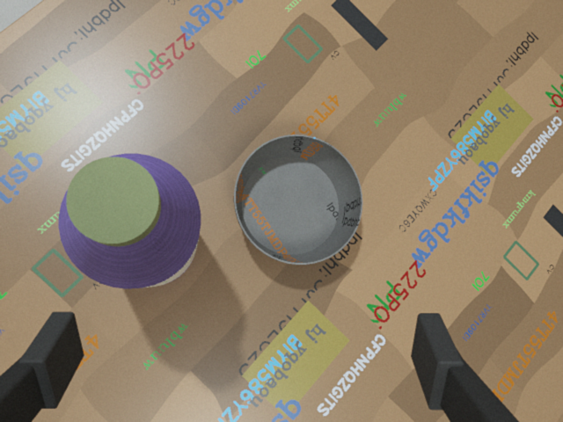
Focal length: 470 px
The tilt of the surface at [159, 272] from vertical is 27°.
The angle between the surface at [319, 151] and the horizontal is 77°.
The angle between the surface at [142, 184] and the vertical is 90°.
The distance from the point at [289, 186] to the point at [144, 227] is 19.1 cm.
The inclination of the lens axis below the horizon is 76°.
